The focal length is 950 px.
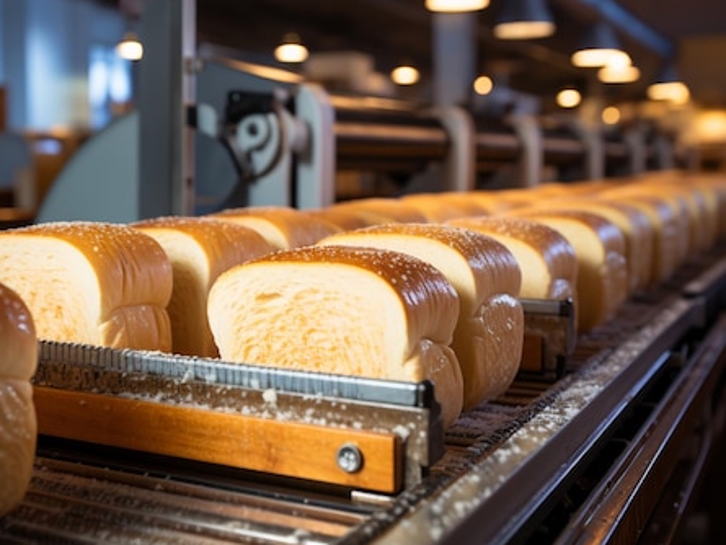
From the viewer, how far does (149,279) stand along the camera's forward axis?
138 centimetres

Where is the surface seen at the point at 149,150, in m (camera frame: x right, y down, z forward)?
(-0.59, -0.34, 2.59)

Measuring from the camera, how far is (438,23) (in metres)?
9.41

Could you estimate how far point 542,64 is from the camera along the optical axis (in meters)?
15.0

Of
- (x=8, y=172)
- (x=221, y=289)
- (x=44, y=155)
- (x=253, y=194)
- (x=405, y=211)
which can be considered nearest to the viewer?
(x=221, y=289)

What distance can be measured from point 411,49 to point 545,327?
12107mm

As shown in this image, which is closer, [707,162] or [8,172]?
[8,172]

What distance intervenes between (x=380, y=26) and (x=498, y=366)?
10540mm

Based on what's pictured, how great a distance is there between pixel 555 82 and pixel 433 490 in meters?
17.5

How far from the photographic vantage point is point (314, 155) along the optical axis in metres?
2.81

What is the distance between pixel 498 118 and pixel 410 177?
86 centimetres

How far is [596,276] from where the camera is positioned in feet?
7.08

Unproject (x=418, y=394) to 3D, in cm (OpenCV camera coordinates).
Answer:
(6, 12, 98)

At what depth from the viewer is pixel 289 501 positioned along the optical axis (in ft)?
3.31

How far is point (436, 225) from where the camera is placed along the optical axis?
1654 millimetres

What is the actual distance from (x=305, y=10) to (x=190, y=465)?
905 cm

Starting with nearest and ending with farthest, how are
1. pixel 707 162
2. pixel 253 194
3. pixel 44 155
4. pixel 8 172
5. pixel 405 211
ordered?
pixel 405 211
pixel 253 194
pixel 44 155
pixel 8 172
pixel 707 162

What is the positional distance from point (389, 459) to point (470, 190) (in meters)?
3.12

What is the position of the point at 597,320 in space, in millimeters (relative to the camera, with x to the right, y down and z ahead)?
(523, 107, 2138)

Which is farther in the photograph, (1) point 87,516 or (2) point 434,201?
(2) point 434,201

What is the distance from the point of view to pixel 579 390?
4.50 feet

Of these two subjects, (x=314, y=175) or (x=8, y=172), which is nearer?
(x=314, y=175)

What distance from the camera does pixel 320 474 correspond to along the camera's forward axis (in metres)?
1.01
